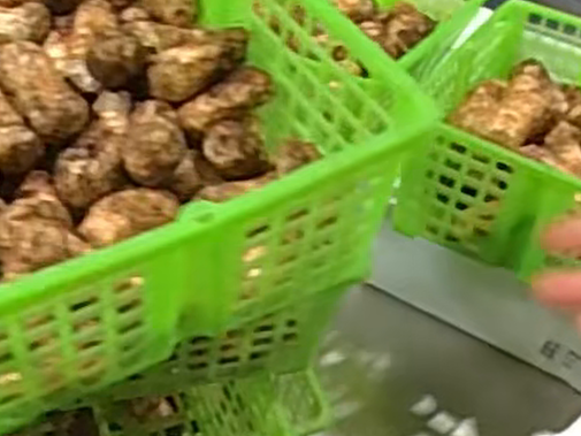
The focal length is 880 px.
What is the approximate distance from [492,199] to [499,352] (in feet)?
0.671

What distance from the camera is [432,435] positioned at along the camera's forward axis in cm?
72.1

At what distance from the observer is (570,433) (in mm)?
726

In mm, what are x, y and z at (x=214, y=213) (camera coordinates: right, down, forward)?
(-27, -2, 300)

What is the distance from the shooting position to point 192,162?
1.356 ft

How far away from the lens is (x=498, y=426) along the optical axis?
791mm

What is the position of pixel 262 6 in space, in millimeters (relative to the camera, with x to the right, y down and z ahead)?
(-14, -103, 427)

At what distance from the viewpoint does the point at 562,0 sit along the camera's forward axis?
3.877ft

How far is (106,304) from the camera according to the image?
0.312 meters

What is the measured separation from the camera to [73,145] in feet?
1.323

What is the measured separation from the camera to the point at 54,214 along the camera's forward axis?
0.360 m

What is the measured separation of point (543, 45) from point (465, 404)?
35.7 centimetres

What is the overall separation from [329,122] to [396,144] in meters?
0.083

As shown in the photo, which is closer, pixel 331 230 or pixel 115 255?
pixel 115 255

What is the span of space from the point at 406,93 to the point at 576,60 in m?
0.584

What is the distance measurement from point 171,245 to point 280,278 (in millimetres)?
85

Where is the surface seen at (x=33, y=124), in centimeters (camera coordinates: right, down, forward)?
(-11.9, -4.3, 39.7)

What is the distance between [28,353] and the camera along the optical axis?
0.309 m

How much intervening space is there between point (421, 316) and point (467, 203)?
192 mm
